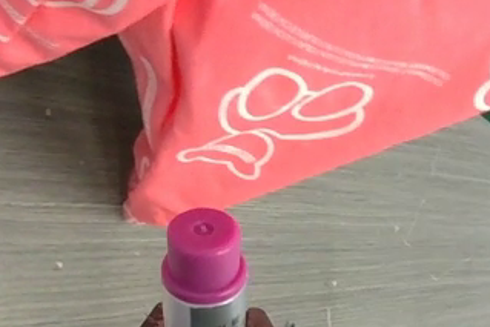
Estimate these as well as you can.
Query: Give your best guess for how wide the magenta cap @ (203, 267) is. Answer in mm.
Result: That'd be about 10mm.
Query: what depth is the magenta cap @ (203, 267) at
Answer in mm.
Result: The camera is 89mm from the magenta cap @ (203, 267).
